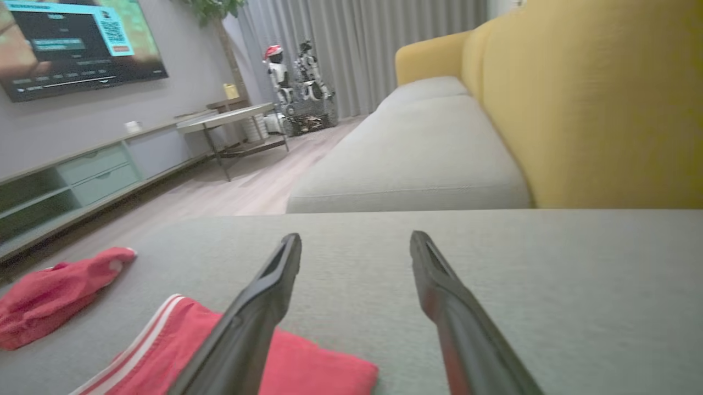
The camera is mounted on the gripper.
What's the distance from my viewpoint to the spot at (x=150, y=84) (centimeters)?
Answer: Roughly 247.1 cm.
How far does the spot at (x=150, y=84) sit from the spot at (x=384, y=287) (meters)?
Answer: 3.212 m
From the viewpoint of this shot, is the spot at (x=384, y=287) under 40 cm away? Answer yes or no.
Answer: Yes.
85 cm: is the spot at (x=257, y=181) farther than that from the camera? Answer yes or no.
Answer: Yes.
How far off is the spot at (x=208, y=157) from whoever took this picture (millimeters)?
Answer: Its depth is about 3004 mm.
